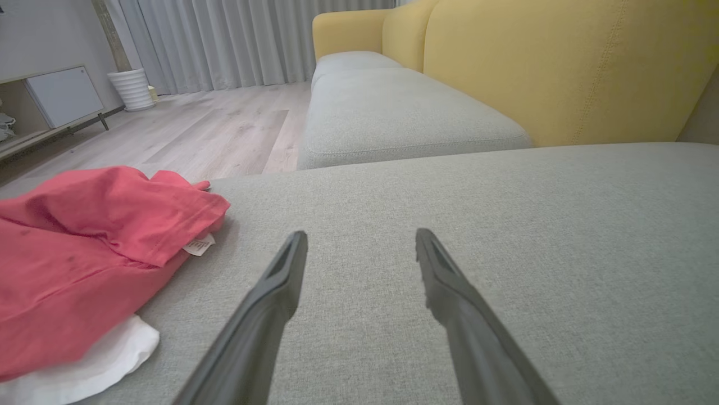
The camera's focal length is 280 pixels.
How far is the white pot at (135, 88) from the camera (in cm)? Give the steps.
Actual size ≈ 27.5 cm
Edge pixels: (119, 93), (147, 85)
Size in pixels = √((147 - 119)² + (93 - 85)²) = 29 px
Distance = focal length · actual size / size in pixels = 280 · 27.5 / 29 = 265.5 cm
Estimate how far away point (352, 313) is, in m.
0.209
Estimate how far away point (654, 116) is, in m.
0.550
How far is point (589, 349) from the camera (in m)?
0.176
